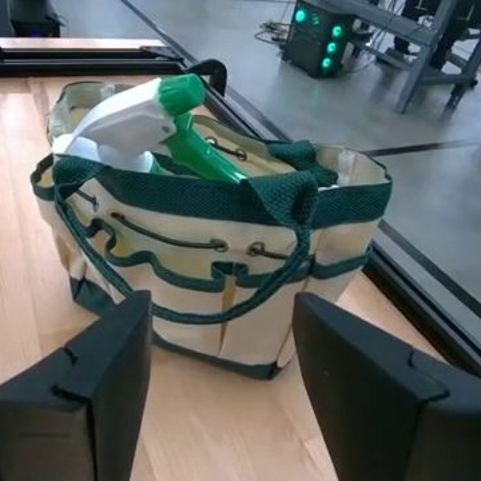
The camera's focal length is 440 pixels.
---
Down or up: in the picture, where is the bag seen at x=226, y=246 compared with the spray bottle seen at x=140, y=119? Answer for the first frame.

down

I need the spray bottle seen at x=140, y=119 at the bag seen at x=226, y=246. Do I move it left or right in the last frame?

right

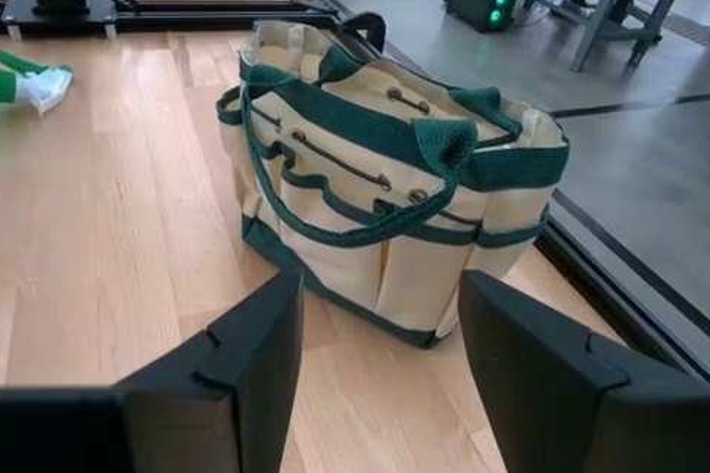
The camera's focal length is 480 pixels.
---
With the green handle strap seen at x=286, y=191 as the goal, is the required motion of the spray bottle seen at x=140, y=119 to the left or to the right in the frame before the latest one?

right

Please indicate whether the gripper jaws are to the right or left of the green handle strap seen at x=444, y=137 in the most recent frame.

left

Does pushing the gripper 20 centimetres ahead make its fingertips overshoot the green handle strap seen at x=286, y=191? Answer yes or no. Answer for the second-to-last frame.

yes

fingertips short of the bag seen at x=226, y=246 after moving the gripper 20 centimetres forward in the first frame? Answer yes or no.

no

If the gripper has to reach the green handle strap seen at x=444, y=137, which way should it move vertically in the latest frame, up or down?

up

